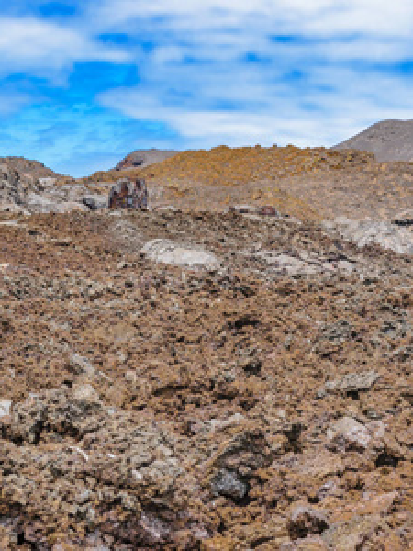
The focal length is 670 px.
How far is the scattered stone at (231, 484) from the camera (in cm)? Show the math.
Endpoints: (211, 478), (248, 492)
True size ≈ 28.3 cm
Apparent size = sqrt((248 - 211)^2 + (492 - 478)^2) = 40 px
Depth = focal length * true size / apparent size = 670 * 28.3 / 40 = 474.0 cm
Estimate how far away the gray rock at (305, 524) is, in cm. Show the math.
Endpoints: (287, 524), (328, 524)
True size ≈ 26.3 cm
Apparent size = 328 - 287 = 41 px
Depth = focal length * true size / apparent size = 670 * 26.3 / 41 = 429.8 cm
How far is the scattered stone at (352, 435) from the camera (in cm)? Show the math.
Endpoints: (326, 434), (371, 434)
True size ≈ 35.6 cm
Apparent size = 371 - 326 = 45 px
Depth = focal length * true size / apparent size = 670 * 35.6 / 45 = 530.0 cm
